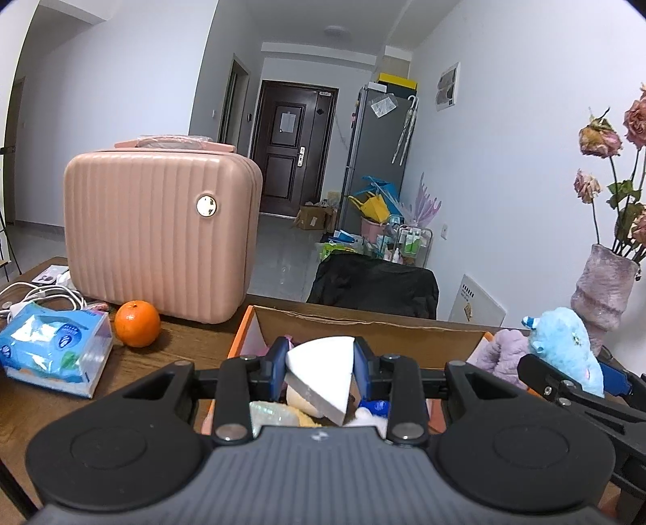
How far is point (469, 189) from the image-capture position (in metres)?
1.471

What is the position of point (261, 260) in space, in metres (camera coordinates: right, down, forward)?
(-0.584, -0.096, 2.902)

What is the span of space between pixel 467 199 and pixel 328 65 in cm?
352.8

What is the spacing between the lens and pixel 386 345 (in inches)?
14.66

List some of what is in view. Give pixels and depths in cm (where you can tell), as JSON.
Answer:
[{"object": "white sponge wedge", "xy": [319, 374], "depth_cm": 12.8}, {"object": "cardboard box", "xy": [363, 319]}]

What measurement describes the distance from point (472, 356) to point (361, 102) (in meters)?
2.745

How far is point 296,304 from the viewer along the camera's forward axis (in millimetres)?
511

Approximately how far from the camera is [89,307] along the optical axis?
1.156ft

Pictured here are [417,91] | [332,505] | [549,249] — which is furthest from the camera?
[417,91]

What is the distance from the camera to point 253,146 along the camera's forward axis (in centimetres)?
424.6

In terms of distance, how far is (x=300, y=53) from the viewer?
11.381 ft

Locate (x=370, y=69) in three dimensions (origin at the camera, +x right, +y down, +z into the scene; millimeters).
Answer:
(720, -2932, 3665)

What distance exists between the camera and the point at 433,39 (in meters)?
2.054

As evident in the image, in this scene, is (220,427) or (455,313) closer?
(220,427)

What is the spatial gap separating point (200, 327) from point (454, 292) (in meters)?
1.415

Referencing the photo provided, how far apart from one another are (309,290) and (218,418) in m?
2.441

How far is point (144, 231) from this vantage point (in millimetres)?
338

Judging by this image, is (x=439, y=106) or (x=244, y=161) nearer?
(x=244, y=161)
